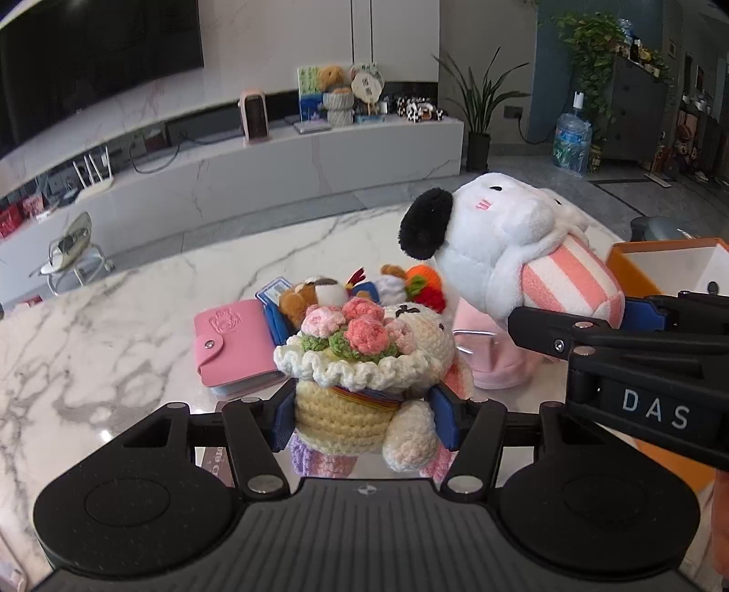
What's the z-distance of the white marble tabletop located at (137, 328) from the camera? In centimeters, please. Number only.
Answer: 34.3
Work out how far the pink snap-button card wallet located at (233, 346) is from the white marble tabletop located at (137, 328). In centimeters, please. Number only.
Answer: 16.1
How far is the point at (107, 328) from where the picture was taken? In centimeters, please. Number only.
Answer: 34.3
